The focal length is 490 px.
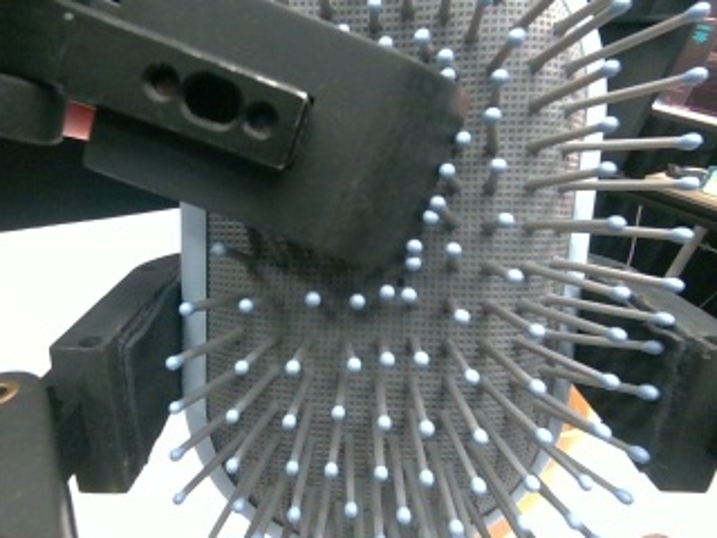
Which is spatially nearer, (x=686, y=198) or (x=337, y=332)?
(x=337, y=332)

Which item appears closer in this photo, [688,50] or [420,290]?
[420,290]

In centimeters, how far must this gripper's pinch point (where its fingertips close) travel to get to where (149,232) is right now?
38.8

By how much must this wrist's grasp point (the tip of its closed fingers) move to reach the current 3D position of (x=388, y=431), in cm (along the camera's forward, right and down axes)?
(-3.2, 0.2, 2.0)

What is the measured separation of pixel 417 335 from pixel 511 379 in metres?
0.02

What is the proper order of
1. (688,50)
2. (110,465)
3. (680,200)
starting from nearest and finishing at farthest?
1. (110,465)
2. (680,200)
3. (688,50)

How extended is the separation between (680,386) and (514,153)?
42 mm

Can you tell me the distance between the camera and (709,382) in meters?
0.07

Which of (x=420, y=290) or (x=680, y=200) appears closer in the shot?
(x=420, y=290)

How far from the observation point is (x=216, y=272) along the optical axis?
77 mm

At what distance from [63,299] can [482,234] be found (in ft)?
1.09

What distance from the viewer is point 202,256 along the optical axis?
0.08 metres

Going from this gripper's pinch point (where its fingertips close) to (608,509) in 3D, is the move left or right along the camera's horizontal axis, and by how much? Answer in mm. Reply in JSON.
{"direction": "right", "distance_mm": 136}

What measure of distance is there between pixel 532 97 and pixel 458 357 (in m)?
0.04

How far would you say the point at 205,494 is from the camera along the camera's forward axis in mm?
222

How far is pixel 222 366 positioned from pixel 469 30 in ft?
0.22

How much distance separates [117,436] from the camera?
0.07 meters

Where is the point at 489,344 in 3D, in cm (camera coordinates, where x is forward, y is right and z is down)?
(8.0, 2.1, 1.2)

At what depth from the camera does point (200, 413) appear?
8.0 centimetres

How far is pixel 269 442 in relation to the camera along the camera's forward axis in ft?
0.26

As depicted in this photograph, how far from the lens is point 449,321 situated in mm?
80

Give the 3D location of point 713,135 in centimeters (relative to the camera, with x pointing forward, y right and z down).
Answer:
(148.7, 105.1, -39.6)

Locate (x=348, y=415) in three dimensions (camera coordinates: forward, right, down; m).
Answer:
(0.081, -0.002, 0.025)

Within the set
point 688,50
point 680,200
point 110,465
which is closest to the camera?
point 110,465

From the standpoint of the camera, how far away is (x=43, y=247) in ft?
1.26

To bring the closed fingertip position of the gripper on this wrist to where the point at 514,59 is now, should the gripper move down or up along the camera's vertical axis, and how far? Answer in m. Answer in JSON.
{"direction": "up", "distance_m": 0.039}
